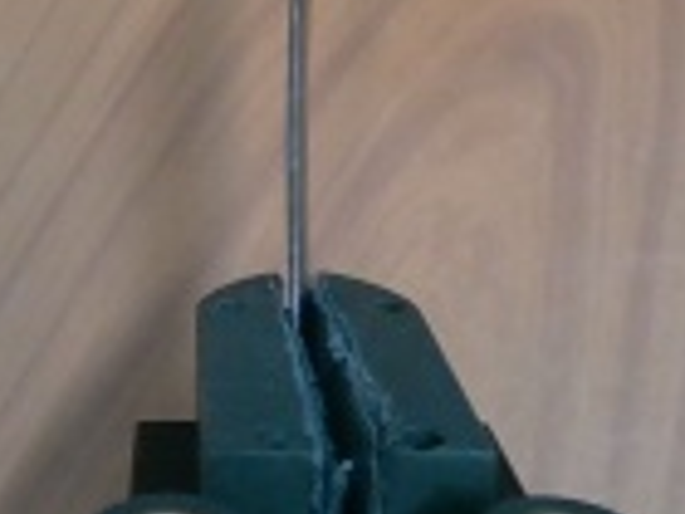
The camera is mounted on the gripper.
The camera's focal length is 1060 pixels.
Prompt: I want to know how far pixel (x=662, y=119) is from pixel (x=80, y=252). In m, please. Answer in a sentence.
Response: Measured point to point, pixel (x=662, y=119) and pixel (x=80, y=252) are 0.079 m apart.

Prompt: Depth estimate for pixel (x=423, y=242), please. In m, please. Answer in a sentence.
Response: The distance from the camera to pixel (x=423, y=242) comes out to 0.130 m.

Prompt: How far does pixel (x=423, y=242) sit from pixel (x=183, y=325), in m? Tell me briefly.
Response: The distance from pixel (x=183, y=325) to pixel (x=423, y=242) is 0.031 m.

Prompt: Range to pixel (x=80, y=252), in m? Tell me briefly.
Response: In camera coordinates, pixel (x=80, y=252) has a depth of 0.119 m.

